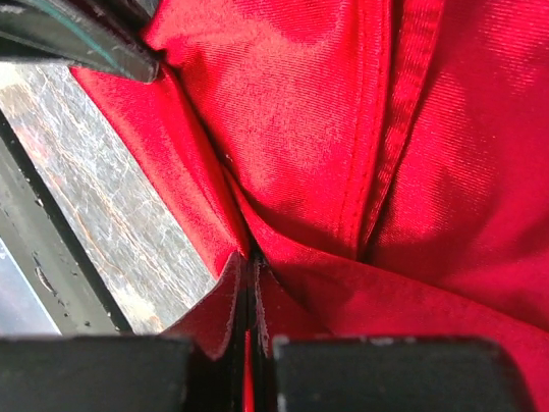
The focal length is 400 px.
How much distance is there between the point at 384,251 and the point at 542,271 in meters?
0.043

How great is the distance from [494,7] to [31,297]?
0.404 m

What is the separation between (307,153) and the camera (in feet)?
0.414

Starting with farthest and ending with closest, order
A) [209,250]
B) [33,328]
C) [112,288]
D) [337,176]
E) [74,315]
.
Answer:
1. [33,328]
2. [74,315]
3. [112,288]
4. [209,250]
5. [337,176]

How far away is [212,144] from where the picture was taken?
0.139 meters

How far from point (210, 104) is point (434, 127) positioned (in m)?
0.070

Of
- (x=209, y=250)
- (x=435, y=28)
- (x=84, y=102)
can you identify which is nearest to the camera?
(x=435, y=28)

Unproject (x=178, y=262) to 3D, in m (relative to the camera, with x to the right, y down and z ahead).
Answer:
(-0.047, 0.027, 0.192)

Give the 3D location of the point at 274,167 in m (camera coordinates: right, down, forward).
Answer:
(0.000, -0.012, 0.131)

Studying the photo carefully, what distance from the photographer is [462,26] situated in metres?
0.099

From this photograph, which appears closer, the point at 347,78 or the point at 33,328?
the point at 347,78

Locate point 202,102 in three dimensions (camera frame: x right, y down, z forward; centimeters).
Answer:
(-2.4, -3.5, 13.4)

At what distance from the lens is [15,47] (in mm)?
117

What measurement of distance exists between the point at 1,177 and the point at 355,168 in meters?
0.276

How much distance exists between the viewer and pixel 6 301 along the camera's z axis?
425mm

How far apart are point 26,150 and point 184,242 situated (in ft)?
0.452

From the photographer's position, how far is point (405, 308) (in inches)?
5.22

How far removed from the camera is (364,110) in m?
0.114

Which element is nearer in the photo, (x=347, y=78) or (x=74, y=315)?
(x=347, y=78)

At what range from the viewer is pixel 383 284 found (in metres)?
0.131

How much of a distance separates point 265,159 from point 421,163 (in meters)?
0.048

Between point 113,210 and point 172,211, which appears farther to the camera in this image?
point 113,210

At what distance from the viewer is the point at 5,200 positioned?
29.2 cm
